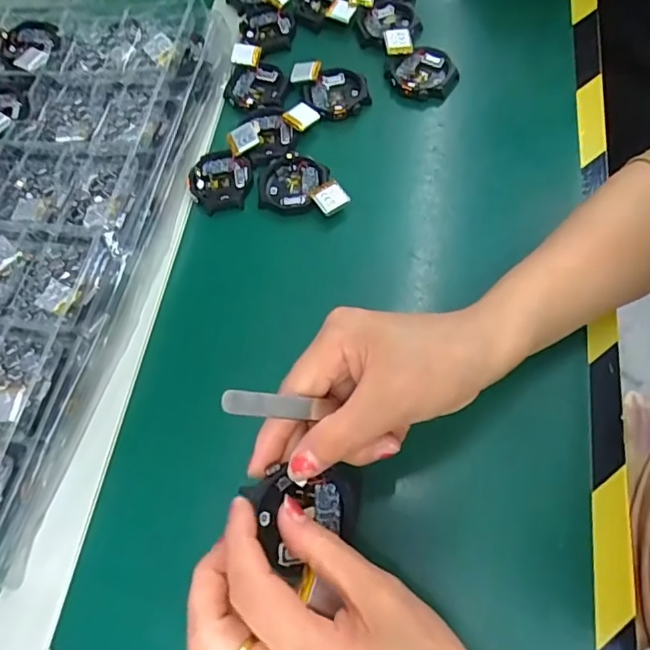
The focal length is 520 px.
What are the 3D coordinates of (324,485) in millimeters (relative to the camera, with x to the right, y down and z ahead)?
(0, 75, 243)

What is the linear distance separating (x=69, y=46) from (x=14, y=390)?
0.30 metres

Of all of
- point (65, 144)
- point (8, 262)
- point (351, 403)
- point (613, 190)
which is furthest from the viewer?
point (65, 144)

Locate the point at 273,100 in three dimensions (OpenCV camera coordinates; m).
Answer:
(-0.042, -0.183, 0.427)

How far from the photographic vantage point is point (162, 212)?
1.292 ft

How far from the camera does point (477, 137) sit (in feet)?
1.35

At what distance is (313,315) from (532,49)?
0.32 meters

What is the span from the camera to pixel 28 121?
0.41m

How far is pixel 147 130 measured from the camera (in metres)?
0.38

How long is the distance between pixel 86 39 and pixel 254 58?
5.68 inches

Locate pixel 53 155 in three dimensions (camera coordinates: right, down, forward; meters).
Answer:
(-0.206, -0.129, 0.396)

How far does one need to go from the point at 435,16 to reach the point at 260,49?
6.27 inches

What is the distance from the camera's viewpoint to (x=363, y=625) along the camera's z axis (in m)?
0.19

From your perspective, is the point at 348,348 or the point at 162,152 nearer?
the point at 348,348

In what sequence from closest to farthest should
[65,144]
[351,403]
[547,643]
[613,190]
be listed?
1. [351,403]
2. [547,643]
3. [613,190]
4. [65,144]

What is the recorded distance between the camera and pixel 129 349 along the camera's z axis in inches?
14.07

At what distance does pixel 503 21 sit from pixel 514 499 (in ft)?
1.32

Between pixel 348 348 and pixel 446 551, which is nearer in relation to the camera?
pixel 348 348

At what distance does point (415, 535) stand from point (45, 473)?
0.718ft

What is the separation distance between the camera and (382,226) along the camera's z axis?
0.37 metres

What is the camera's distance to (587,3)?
1.633 feet

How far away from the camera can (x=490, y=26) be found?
45.9cm
